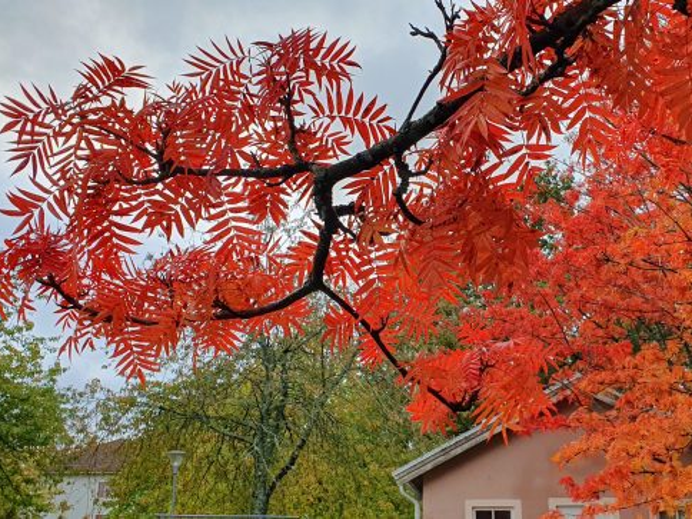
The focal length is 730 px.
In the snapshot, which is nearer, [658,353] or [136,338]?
[136,338]

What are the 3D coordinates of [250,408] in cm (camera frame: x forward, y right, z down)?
(1535, -195, 307)

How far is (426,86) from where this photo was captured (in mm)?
1477

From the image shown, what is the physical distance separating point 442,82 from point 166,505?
16.4 meters

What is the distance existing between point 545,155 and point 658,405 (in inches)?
284

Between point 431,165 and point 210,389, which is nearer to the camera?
point 431,165

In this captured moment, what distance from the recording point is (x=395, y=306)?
2.10m

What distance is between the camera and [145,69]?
73.4 inches

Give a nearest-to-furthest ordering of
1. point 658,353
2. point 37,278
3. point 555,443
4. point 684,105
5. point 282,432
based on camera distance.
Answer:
point 684,105 < point 37,278 < point 658,353 < point 555,443 < point 282,432

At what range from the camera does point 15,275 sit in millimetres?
2095

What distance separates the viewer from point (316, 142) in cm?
207

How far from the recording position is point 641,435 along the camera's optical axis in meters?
7.57

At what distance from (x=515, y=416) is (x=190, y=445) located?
13.8m

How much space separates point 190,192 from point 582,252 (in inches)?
298

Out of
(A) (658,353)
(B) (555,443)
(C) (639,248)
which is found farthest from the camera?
(B) (555,443)

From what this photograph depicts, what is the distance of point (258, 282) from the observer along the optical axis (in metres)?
2.16

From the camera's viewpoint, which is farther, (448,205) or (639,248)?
(639,248)

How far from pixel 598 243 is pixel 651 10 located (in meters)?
7.95

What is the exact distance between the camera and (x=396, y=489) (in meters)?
17.5

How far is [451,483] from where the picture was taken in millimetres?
12155

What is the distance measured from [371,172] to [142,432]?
14.7 metres

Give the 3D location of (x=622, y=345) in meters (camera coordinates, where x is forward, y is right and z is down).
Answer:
(8.75, 3.38, 1.05)

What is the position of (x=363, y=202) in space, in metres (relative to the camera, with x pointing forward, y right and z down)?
(1.70, 0.04, -0.13)
